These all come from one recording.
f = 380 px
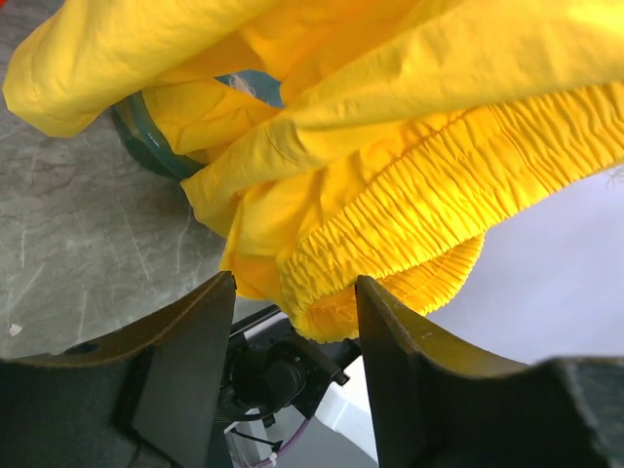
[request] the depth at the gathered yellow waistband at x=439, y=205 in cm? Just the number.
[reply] 14.1
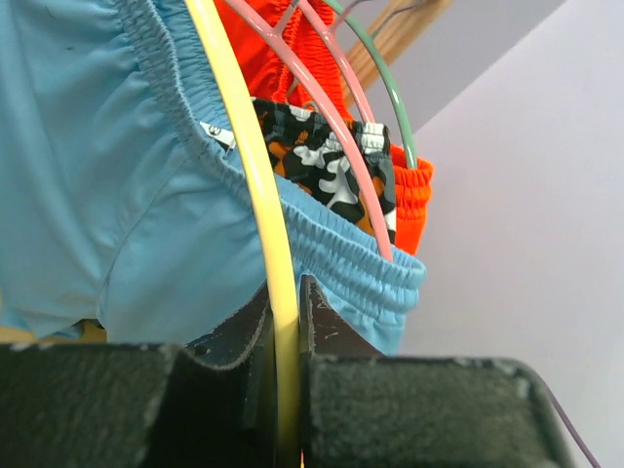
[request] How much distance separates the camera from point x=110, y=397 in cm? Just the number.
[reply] 3.3
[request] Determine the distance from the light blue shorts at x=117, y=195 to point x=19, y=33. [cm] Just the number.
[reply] 11.7
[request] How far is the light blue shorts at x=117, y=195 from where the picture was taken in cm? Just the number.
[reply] 29.6
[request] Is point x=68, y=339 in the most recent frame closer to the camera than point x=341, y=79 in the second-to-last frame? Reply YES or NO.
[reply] NO
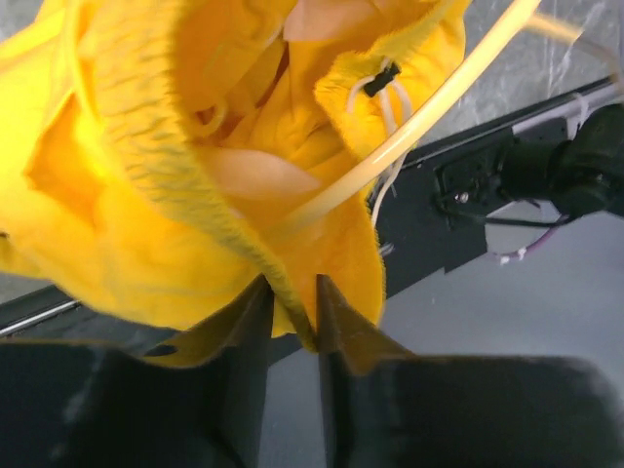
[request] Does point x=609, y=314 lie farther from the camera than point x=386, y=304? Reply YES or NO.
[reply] YES
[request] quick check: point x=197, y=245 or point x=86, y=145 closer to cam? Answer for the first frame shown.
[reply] point x=86, y=145
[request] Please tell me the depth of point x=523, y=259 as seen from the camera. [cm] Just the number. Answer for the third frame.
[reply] 46.5
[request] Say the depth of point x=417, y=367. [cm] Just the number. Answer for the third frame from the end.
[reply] 6.9
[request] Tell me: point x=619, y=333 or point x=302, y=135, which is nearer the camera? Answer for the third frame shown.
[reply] point x=302, y=135
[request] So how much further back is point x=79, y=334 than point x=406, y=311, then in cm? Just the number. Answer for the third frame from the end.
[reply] 22.1
